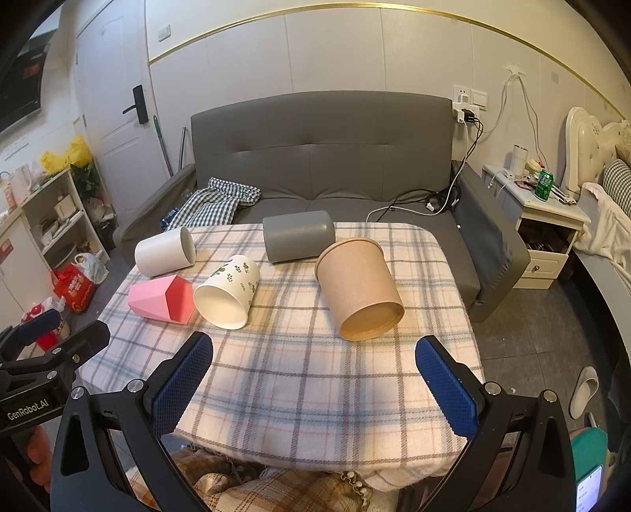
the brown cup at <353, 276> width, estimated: 73 mm.
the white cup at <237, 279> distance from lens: 277 mm.
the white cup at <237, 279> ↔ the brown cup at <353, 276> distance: 135 mm.
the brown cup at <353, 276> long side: 117 mm.
